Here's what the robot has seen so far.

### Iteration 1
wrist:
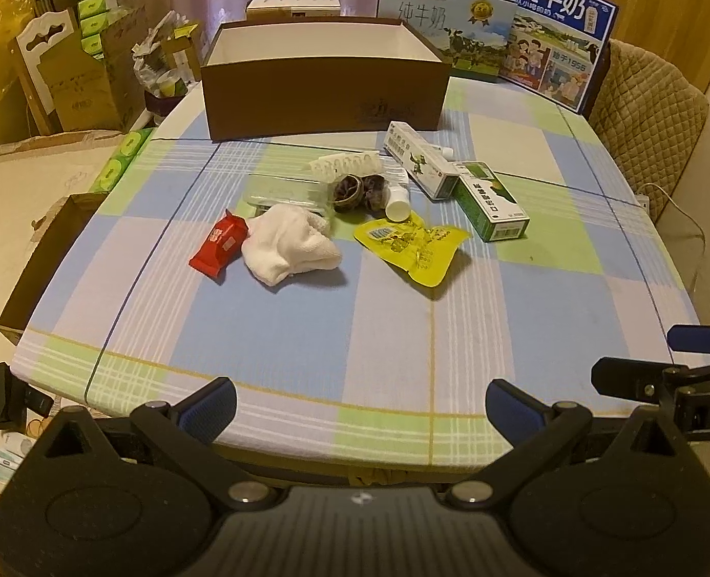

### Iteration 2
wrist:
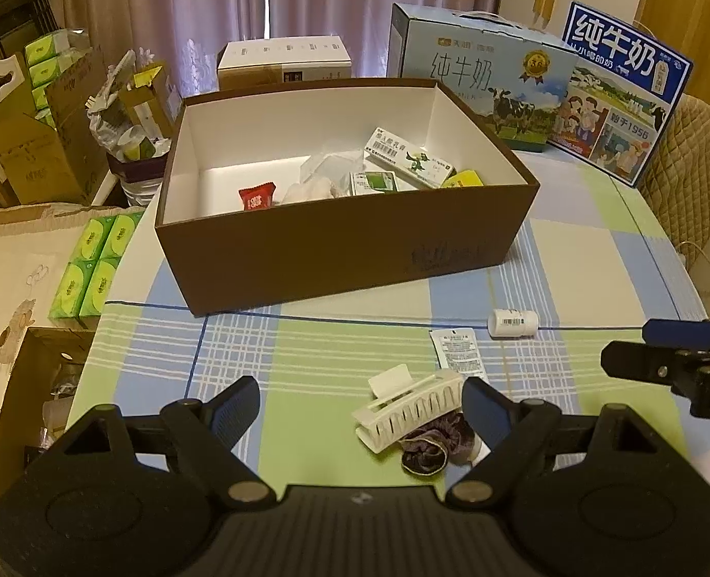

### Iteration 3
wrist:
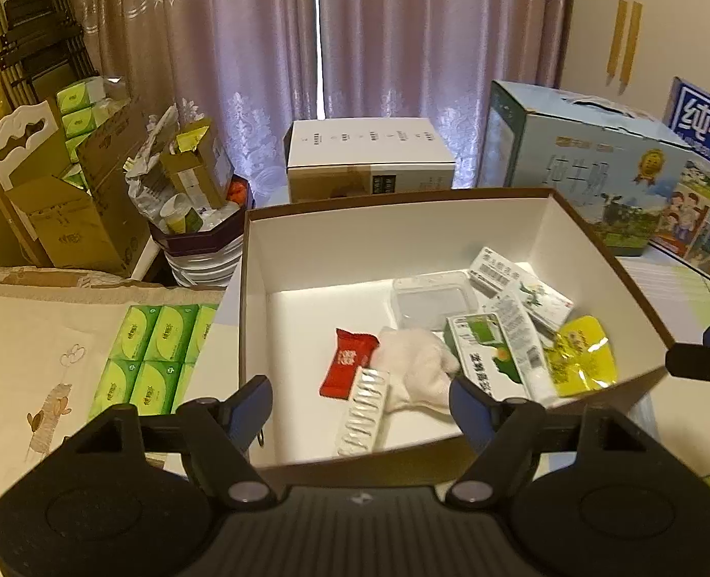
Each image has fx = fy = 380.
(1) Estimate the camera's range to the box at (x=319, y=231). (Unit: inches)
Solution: Its depth is about 15.0 in.
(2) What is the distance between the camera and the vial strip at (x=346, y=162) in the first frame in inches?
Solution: It's roughly 15.9 in from the lens.
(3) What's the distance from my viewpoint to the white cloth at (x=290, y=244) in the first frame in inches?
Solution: It's 12.7 in away.
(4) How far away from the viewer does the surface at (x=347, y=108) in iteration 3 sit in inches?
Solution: Roughly 50.2 in.
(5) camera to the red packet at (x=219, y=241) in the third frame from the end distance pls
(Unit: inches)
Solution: It's about 13.4 in away.
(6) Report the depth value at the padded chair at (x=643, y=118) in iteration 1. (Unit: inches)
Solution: It's about 28.3 in away.
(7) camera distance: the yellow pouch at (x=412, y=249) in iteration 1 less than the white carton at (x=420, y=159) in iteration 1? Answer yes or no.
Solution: yes
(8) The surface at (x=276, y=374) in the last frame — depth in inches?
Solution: Estimated at 14.2 in.
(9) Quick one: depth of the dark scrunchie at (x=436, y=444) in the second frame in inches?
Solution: It's 9.8 in away.
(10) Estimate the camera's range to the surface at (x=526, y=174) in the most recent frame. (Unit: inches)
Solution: It's roughly 15.5 in from the lens.
